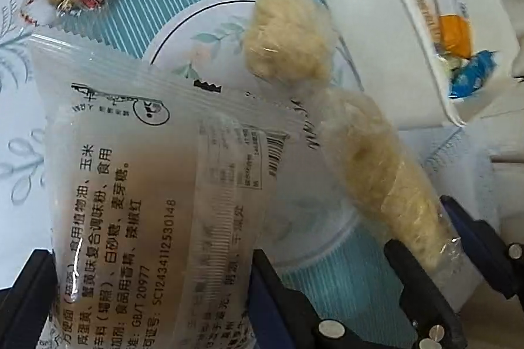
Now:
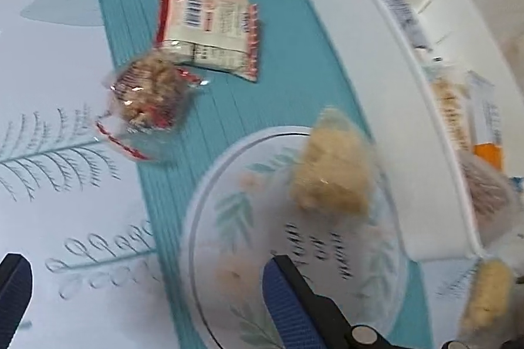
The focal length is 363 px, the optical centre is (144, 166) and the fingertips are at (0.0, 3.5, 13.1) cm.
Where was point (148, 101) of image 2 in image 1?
out of view
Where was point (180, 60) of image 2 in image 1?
out of view
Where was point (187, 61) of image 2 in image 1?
out of view
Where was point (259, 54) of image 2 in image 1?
out of view
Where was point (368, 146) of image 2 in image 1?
[322, 11]
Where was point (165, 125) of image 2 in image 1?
[95, 4]
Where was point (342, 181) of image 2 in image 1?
[297, 46]
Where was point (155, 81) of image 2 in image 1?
out of view
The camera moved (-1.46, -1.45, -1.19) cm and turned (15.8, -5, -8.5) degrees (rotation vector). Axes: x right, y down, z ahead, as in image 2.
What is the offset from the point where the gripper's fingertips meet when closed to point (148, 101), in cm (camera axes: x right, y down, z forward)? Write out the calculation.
Match in image 1: out of view, so can't triangulate
Depth by eye ~ 22.9 cm
Right of the camera = (x - centre x) * depth / focal length = (148 - 144) * 22.9 / 363 = 0.3 cm
Down from the camera = (y - centre y) * depth / focal length = (101 - 166) * 22.9 / 363 = -4.1 cm
Offset = (right, down, depth) - fingertips = (0.3, -4.1, 22.9) - (0.0, 3.5, 13.1) = (0.3, -7.6, 9.8) cm
Would the fingertips close on that exact spot? no
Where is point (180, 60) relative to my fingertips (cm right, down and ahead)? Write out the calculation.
Match in image 1: out of view, so can't triangulate
Depth by eye ~ 26.7 cm
Right of the camera ~ 2.8 cm
Down from the camera ~ -8.1 cm
Offset = (right, down, depth) - fingertips = (2.8, -8.1, 26.7) - (0.0, 3.5, 13.1) = (2.8, -11.6, 13.6) cm
Would the fingertips close on that exact spot? no
